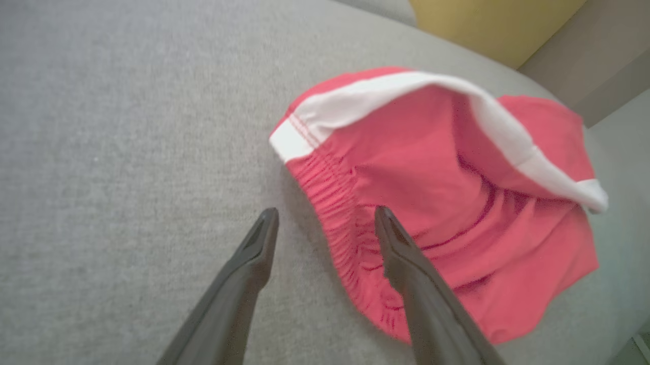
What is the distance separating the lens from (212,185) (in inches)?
4.55

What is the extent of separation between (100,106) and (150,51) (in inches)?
1.96

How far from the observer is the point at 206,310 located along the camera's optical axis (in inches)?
2.42

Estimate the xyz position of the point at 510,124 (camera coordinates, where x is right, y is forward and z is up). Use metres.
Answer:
(0.081, 0.107, 0.030)

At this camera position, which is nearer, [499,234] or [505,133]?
[505,133]

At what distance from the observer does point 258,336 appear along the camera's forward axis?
0.098m

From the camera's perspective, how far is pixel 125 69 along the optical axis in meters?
0.128

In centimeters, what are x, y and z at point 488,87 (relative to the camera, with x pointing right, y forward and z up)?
(21.2, 31.4, 13.7)

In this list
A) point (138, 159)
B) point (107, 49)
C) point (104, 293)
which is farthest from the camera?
point (107, 49)

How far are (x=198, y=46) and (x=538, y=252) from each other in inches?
9.45

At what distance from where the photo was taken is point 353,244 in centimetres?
11.3

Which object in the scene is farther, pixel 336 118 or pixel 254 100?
pixel 254 100

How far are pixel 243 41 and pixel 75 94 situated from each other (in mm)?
108

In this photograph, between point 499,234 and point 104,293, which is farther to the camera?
point 499,234

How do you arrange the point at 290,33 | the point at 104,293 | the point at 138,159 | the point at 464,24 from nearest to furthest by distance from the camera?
the point at 104,293 → the point at 138,159 → the point at 290,33 → the point at 464,24

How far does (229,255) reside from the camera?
10.6 cm

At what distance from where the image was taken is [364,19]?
0.296 m

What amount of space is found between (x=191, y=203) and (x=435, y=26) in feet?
2.370

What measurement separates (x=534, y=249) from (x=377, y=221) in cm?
10.5

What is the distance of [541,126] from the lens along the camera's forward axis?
0.587 feet

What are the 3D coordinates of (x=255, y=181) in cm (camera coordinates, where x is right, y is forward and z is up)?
(-3.5, 12.5, 0.6)

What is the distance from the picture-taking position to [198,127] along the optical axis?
0.127 metres

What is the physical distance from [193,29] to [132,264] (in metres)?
0.159
